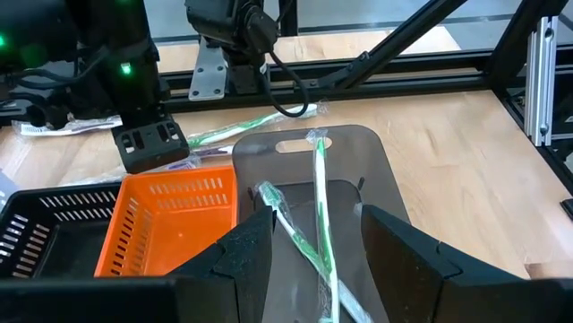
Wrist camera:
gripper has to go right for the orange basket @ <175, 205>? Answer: No.
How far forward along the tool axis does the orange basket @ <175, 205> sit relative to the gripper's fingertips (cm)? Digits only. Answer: 18
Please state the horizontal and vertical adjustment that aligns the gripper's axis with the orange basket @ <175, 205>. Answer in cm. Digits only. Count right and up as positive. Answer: (-13, -9)
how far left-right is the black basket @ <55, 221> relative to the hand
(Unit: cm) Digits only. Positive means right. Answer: -26
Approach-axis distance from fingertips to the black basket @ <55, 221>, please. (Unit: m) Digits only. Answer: 0.17
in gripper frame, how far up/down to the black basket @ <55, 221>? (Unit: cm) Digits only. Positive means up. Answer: -11
